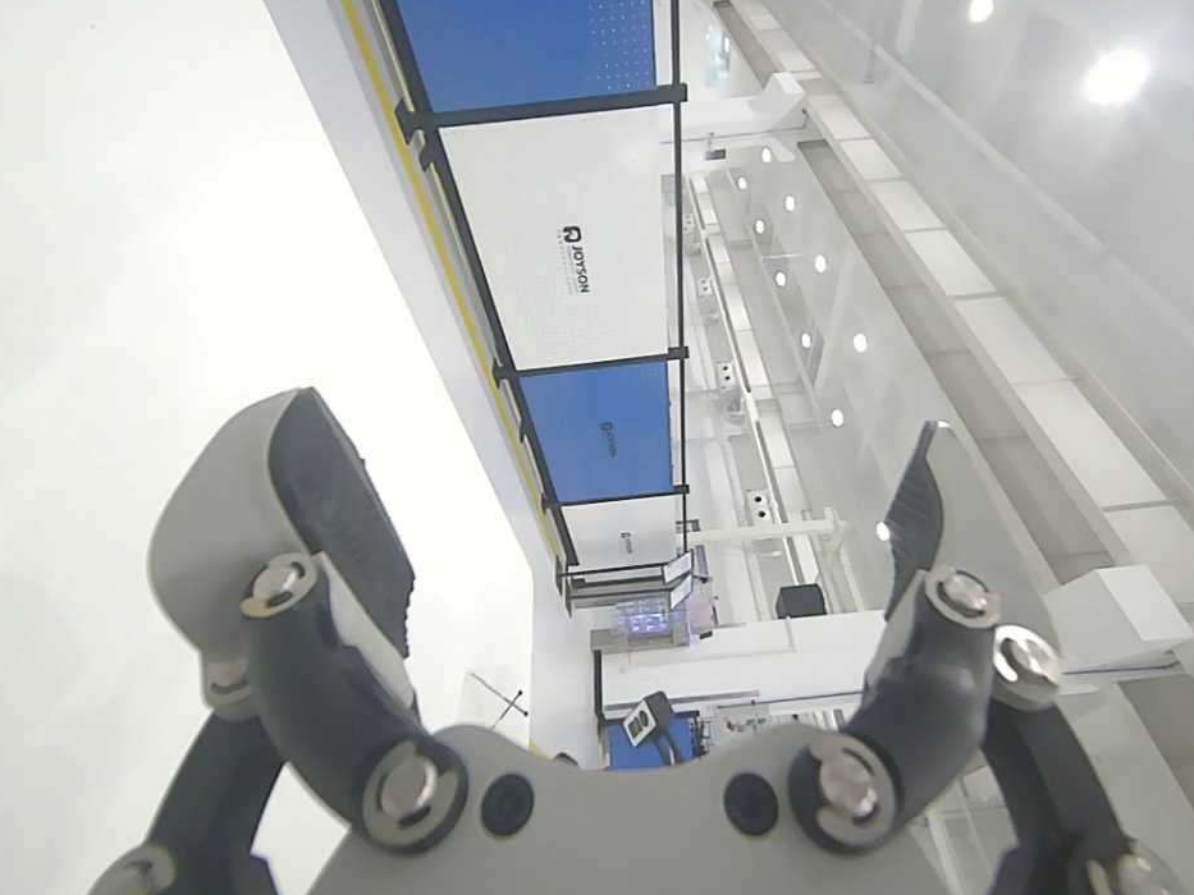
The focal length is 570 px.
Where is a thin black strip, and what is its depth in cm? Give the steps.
Pixel: (658, 96)
Edges: (413, 124), (686, 92)
Apparent size = √((686 - 413)² + (124 - 92)²) = 275 px
Actual size ≈ 106.0 cm
Distance = focal length · actual size / apparent size = 570 · 106.0 / 275 = 219.7 cm
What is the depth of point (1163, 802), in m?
3.466
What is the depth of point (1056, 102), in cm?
428.0
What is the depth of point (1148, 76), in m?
3.636
